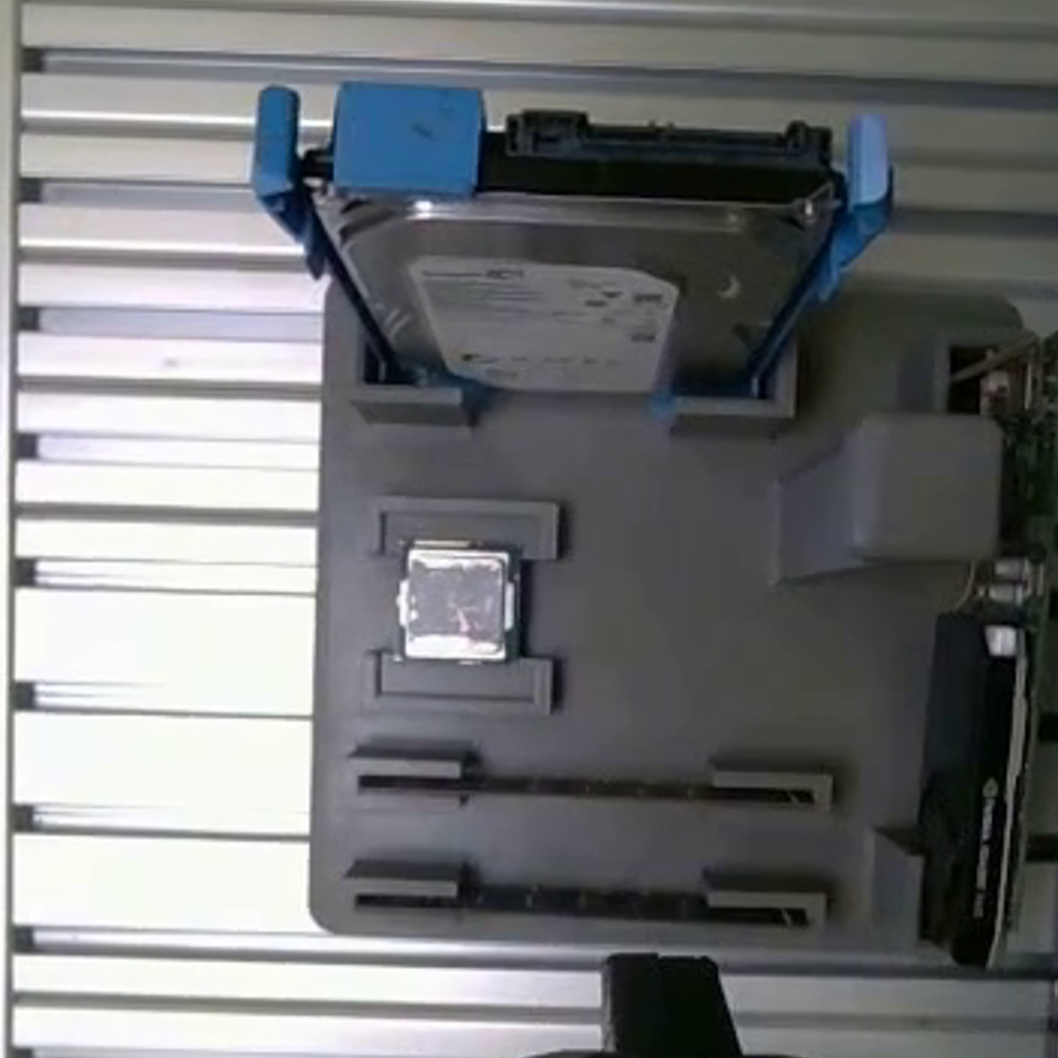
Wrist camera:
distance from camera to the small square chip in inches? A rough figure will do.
~14 in
